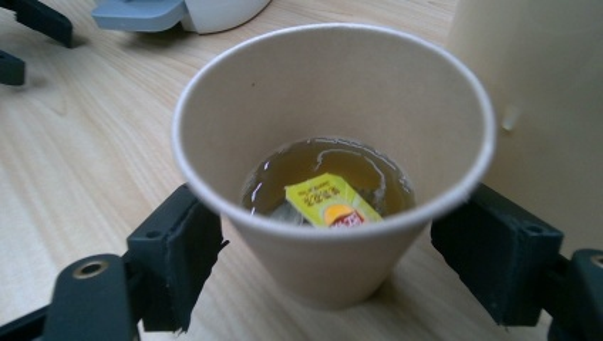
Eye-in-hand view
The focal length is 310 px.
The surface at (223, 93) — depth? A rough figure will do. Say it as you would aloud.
eight centimetres
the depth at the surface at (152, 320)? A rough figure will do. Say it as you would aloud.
seven centimetres
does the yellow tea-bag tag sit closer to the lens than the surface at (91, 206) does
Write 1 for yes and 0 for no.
1
